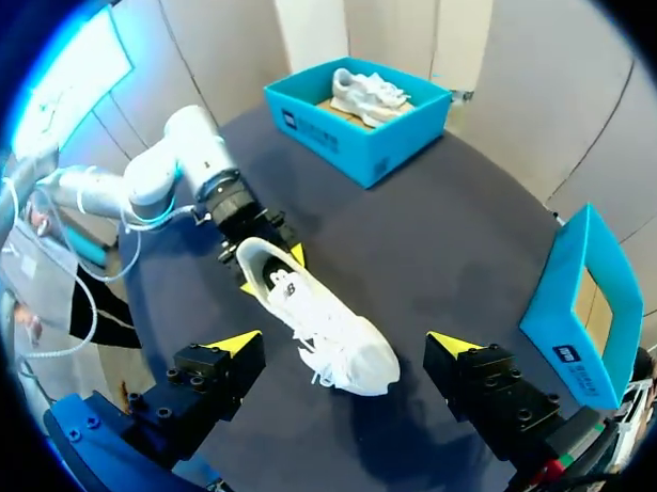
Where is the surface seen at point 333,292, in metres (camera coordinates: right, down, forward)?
(0.008, 0.078, 0.367)

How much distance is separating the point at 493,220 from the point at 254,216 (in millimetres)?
461

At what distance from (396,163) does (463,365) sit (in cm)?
45.6

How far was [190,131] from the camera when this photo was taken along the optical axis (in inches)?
11.90

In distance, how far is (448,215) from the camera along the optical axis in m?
0.399

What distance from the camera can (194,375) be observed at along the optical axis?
0.212ft

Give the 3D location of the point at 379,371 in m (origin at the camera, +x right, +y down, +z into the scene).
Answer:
(0.064, 0.163, 0.253)

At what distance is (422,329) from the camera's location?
320mm

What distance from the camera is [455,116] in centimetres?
172.9

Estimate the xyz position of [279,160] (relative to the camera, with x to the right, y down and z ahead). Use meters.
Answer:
(-0.124, -0.212, 0.523)

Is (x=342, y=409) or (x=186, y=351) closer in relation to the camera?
(x=186, y=351)

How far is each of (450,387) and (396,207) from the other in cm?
38.3

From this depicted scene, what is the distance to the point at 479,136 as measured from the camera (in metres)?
1.185

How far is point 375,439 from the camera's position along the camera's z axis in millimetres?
252

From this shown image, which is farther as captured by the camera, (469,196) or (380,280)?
(469,196)

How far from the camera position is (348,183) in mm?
461

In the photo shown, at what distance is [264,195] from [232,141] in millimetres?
296

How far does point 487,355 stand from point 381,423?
1.008ft

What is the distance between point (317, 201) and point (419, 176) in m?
0.227

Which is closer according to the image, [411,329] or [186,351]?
[186,351]

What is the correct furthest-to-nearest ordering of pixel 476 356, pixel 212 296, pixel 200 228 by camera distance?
pixel 200 228 → pixel 212 296 → pixel 476 356

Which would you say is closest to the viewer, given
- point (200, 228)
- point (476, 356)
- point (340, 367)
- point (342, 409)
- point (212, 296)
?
point (476, 356)

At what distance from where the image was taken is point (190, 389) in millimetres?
57
